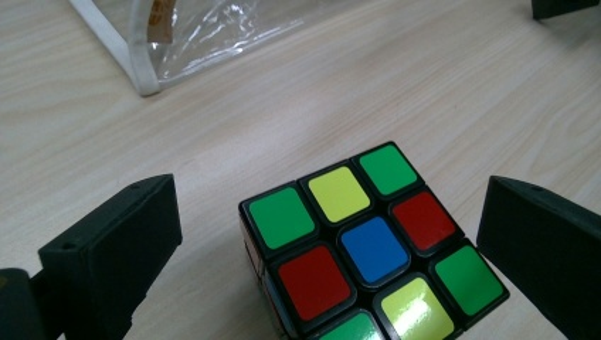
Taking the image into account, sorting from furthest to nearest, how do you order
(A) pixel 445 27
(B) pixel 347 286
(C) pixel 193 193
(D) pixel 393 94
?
1. (A) pixel 445 27
2. (D) pixel 393 94
3. (C) pixel 193 193
4. (B) pixel 347 286

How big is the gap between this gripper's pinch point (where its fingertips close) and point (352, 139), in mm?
69

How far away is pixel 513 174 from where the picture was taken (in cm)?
17.8

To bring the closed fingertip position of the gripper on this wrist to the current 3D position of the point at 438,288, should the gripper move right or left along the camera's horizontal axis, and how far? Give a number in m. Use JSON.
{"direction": "right", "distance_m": 0.029}

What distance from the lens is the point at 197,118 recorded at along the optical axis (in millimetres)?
168

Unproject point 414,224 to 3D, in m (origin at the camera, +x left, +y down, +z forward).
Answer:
(-0.034, 0.016, 0.093)

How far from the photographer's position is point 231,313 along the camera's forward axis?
125mm

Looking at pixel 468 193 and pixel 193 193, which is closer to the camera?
pixel 193 193

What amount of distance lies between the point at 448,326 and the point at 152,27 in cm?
18.7

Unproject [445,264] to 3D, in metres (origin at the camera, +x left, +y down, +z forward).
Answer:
(-0.042, 0.027, 0.089)

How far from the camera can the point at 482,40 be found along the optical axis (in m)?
0.238

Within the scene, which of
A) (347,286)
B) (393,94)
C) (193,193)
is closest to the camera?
(347,286)

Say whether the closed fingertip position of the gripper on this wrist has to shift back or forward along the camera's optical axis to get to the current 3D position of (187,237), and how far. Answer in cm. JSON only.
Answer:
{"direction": "forward", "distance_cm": 2.4}

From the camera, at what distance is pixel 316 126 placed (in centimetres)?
17.6

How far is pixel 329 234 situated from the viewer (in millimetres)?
89

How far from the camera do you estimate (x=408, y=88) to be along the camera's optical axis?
0.659 ft

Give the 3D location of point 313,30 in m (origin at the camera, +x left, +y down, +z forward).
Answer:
(-0.009, -0.099, 0.217)

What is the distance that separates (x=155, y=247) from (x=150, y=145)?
9.7 cm

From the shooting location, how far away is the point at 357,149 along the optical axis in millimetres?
172

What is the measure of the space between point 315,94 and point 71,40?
0.495ft

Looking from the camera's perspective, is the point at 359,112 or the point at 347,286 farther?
the point at 359,112

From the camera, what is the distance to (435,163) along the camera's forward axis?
17.4cm

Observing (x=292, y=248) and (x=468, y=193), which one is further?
(x=468, y=193)

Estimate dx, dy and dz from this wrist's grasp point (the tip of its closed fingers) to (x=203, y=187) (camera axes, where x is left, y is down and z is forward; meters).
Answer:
(0.057, 0.001, 0.036)

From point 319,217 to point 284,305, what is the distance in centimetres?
2.6

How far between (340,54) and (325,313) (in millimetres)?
174

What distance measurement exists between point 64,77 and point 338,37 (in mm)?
170
